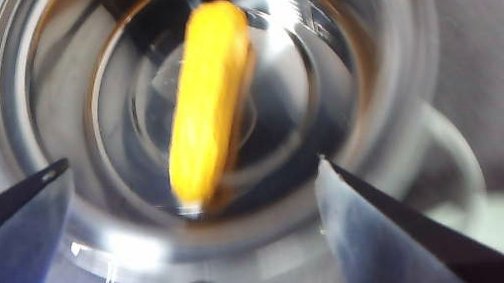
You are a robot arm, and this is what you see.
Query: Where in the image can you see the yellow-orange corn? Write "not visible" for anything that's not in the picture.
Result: column 211, row 100
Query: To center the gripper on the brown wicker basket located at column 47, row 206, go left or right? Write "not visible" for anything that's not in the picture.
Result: not visible
